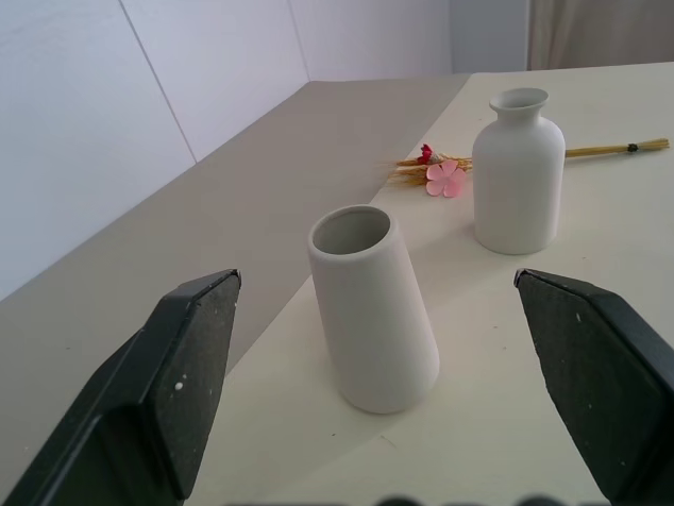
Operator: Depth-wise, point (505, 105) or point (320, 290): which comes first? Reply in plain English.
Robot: Looks like point (320, 290).
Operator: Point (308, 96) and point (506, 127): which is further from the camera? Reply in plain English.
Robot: My answer is point (308, 96).
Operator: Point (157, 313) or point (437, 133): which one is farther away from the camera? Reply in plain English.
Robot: The more distant is point (437, 133).
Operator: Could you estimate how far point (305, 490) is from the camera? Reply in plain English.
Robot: 27.4 cm, roughly.
